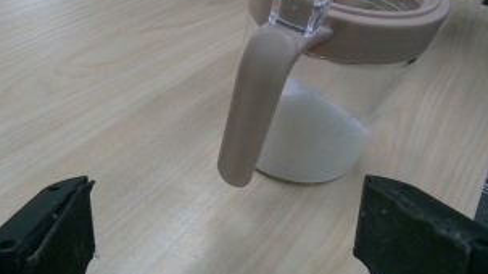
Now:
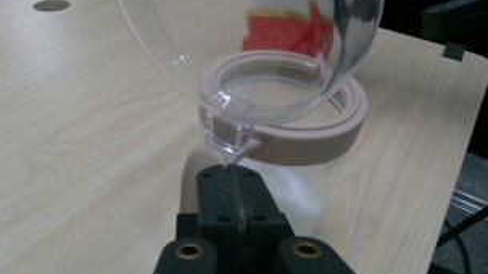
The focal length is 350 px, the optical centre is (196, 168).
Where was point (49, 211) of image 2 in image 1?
[68, 131]
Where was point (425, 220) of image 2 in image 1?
[473, 158]
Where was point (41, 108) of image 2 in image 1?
[54, 31]
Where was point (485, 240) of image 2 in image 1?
[485, 214]
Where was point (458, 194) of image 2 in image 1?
hidden
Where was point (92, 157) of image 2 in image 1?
[113, 80]
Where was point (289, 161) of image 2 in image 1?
[360, 57]
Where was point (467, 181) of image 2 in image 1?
hidden
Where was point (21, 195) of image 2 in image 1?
[37, 114]
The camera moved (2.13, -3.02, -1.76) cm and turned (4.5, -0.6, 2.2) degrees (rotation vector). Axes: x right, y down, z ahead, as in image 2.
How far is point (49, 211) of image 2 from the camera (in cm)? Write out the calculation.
Same point in image 1: (68, 131)
Lens distortion: small
Without the rotation = (68, 131) rotated by (-4.5, 0.6, -2.2) degrees = (72, 164)
Disparity in y = 164 - 211 = -47 px
Pixels from centre = 164 - 168 = -4 px
Depth = (focal length * move down - pixels from centre * move ahead) / disparity = (350 * (-3.02) - (-4) * (-1.76)) / (-47) = (-1057 - 7.04) / (-47) = -1064.04 / (-47) = 22.6 cm
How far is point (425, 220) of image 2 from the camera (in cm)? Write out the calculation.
Same point in image 1: (473, 158)
Lens distortion: small
Without the rotation = (473, 158) rotated by (-4.5, 0.6, -2.2) degrees = (479, 175)
Disparity in x = 479 - 425 = 54 px
Pixels from centre = 479 - 196 = 283 px
Depth = (focal length * move right - pixels from centre * move ahead) / disparity = (350 * 2.13 - 283 * (-1.76)) / 54 = (745.5 - (-498.08)) / 54 = 1243.58 / 54 = 23.0 cm
